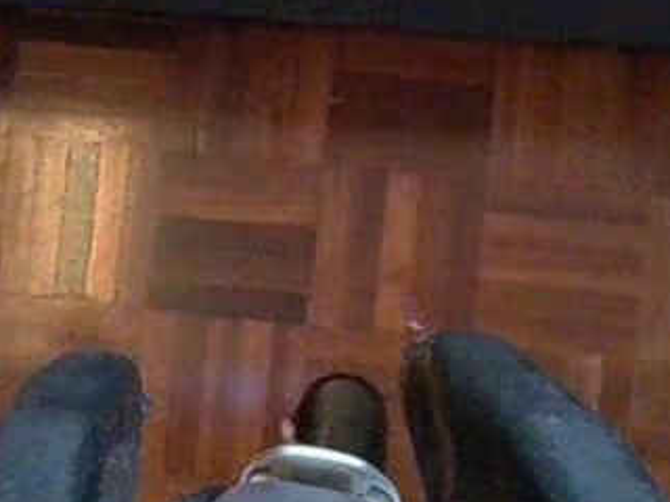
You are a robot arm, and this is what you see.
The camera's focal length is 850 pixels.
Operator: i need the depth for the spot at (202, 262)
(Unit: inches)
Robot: The camera is 26in from the spot at (202, 262).
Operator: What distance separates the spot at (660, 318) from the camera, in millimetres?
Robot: Maybe 689mm.
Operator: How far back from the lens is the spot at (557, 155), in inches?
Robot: Its depth is about 27in.
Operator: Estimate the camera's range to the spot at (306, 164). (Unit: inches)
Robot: Somewhere near 27in.
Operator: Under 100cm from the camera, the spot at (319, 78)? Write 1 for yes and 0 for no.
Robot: 1
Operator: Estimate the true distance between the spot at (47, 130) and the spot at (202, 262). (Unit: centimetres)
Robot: roughly 17cm
